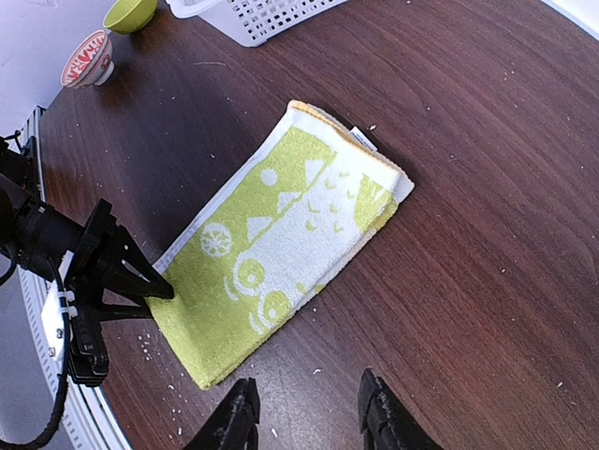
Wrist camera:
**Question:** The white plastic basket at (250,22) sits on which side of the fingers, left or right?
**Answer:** Left.

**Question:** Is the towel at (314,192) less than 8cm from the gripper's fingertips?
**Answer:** No.

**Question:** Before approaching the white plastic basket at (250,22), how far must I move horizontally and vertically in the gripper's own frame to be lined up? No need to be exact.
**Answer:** Left 0.06m; up 0.16m.

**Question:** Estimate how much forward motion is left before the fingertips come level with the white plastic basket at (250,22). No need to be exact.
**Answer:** 0.28m.

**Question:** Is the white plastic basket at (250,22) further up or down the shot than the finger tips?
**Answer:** Up.

